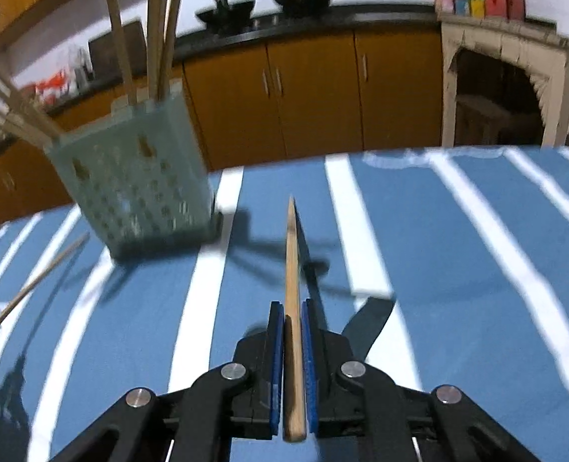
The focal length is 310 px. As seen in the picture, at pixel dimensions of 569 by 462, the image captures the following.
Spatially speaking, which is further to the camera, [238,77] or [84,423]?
[238,77]

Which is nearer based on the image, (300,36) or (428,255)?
(428,255)

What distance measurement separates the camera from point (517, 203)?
10.42 inches

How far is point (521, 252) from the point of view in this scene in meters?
0.214

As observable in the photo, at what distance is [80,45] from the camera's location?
1503 mm

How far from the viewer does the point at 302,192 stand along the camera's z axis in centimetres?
33.8

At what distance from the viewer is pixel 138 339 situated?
0.216m

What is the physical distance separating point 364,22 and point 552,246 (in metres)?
1.244

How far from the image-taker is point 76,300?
0.261m

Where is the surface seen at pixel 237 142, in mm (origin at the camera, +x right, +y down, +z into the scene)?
(-231, -430, 1450)

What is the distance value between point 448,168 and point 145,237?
0.352 metres

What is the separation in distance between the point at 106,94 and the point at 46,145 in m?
1.378

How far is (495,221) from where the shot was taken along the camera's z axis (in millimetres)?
251

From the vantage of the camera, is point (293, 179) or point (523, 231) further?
point (293, 179)

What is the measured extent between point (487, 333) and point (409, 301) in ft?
0.208

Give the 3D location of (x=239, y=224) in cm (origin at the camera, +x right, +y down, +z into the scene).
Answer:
(-4.6, -0.7, 31.1)

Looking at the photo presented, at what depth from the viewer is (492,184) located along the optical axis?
29.6 cm
